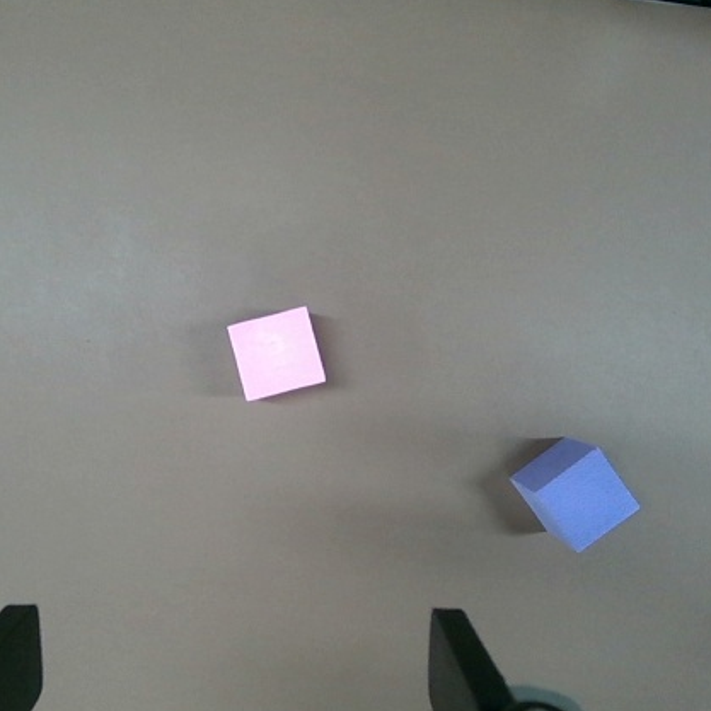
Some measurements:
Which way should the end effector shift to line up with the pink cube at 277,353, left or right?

right

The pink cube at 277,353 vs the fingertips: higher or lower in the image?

higher

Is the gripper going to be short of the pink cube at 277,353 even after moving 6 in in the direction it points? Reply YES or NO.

YES

